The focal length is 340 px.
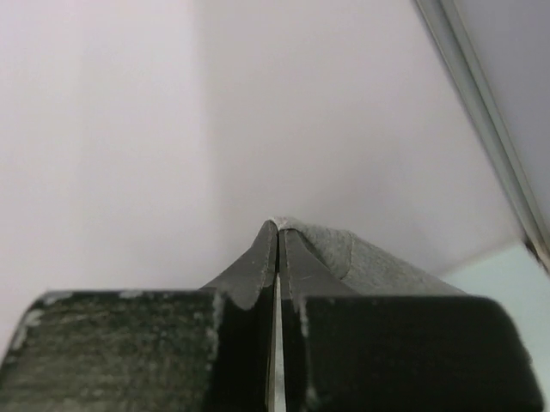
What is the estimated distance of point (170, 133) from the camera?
0.46 m

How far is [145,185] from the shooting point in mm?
487

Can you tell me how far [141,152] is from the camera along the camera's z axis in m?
0.47

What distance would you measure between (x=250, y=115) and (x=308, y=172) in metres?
0.12

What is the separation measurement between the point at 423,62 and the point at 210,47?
0.27 metres

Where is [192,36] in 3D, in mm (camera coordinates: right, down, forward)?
(-89, -193, 406)

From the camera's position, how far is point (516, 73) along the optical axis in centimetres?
34.2

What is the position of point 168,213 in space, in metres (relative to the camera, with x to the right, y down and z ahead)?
(-0.150, 0.027, 0.507)

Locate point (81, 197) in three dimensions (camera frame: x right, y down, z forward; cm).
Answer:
(-27.5, 0.4, 49.4)

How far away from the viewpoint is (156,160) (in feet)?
1.54

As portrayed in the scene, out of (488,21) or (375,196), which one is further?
(375,196)

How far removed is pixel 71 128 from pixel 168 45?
17.5 cm

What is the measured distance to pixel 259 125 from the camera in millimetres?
452

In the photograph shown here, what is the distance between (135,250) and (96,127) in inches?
7.86

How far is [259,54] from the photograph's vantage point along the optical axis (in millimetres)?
415

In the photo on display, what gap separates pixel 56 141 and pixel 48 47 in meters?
0.12

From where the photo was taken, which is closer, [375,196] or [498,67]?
[498,67]

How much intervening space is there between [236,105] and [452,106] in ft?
0.95

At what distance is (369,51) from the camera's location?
16.20 inches

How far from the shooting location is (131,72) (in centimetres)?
42.3
